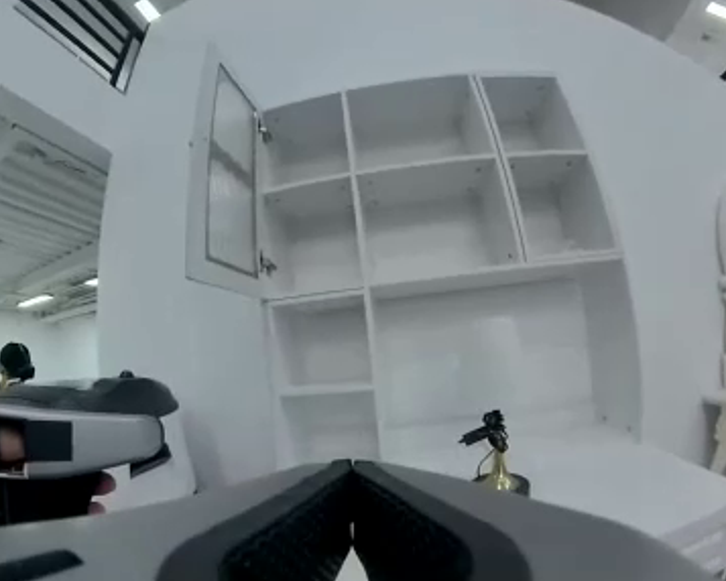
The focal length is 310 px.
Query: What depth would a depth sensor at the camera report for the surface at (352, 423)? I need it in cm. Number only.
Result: 91.4
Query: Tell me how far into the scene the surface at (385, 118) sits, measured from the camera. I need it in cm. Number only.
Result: 98.0
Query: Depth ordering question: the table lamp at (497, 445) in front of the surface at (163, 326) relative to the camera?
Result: Yes
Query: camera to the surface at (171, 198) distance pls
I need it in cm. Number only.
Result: 125.3
